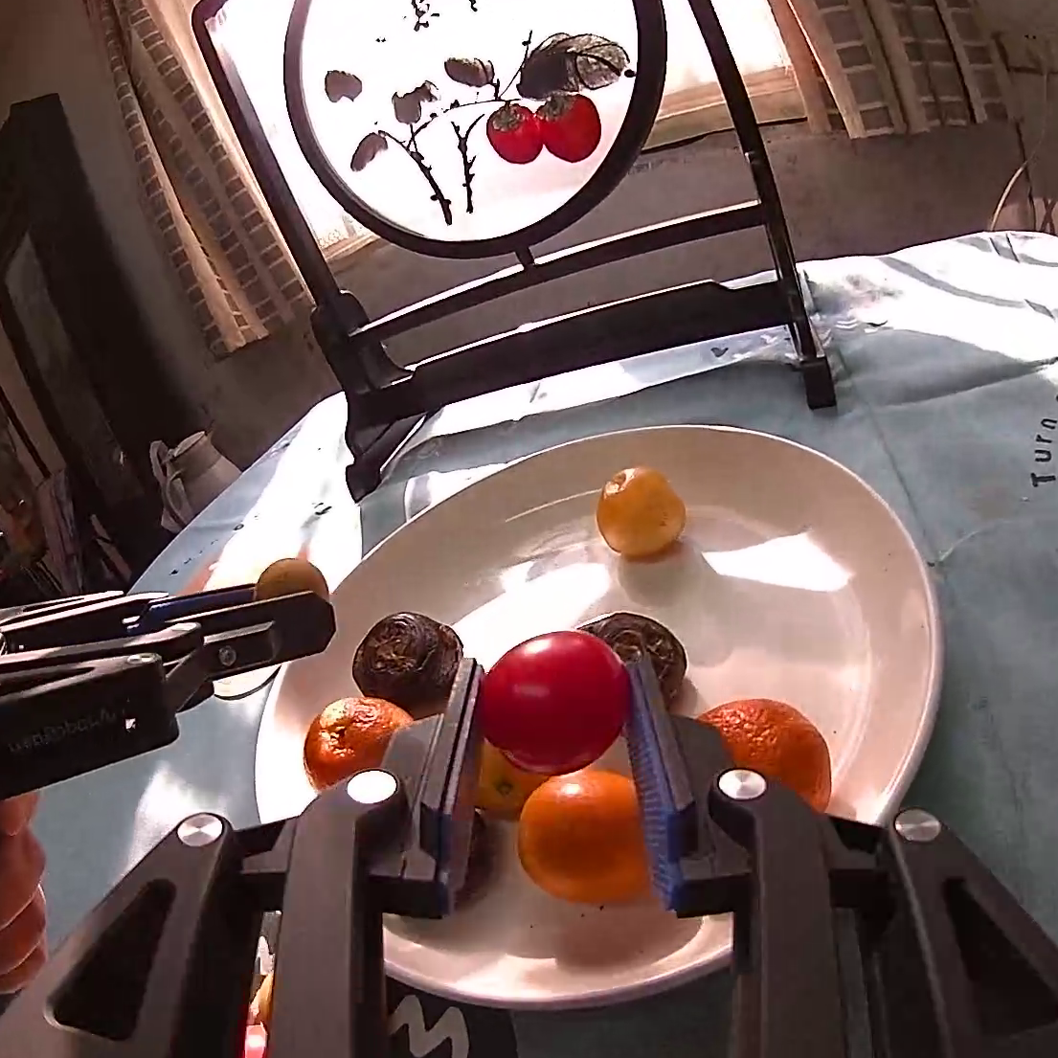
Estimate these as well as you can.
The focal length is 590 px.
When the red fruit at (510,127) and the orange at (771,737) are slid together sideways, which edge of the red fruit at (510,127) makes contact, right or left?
right
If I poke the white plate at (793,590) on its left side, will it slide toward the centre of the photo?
no
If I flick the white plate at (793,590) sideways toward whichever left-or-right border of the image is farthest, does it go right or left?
left
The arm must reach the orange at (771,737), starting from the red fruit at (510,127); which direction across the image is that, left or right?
right
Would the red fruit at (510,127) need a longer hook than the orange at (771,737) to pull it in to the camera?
yes
